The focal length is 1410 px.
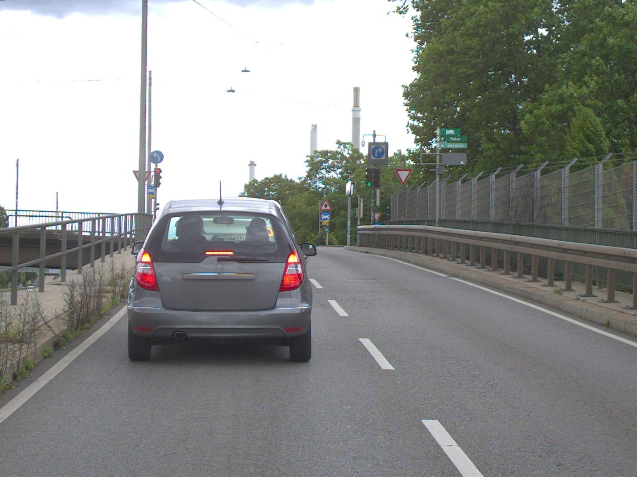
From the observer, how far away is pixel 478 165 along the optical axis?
46.7 metres

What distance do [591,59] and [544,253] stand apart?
52.2ft

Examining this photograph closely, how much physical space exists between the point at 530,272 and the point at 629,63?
47.5ft

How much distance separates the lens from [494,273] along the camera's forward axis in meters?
29.8

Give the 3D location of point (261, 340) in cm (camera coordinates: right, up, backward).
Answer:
(-53, -93, -1297)

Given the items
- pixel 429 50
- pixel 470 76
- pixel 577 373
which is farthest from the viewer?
pixel 429 50

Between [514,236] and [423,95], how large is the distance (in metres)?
23.1

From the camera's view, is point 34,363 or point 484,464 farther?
point 34,363

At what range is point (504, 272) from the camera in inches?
1168

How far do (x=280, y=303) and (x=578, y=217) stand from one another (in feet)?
50.0

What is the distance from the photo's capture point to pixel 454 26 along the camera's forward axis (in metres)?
44.9

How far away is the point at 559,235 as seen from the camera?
27.6 m

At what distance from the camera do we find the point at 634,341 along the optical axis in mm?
16627

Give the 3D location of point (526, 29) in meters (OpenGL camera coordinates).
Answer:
(6.06, 6.05, -41.25)

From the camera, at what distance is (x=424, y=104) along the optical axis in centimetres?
4938

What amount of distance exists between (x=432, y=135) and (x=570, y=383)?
38278mm

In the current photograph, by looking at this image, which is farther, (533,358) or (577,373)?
(533,358)

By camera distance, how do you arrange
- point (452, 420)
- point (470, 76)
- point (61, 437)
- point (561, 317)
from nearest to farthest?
point (61, 437)
point (452, 420)
point (561, 317)
point (470, 76)

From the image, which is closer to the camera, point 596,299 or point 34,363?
point 34,363

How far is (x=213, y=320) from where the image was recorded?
12.9 m

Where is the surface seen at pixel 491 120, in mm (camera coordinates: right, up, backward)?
(5463, 3709, -44736)

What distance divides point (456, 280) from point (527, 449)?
65.0 ft

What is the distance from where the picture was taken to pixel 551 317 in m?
20.0
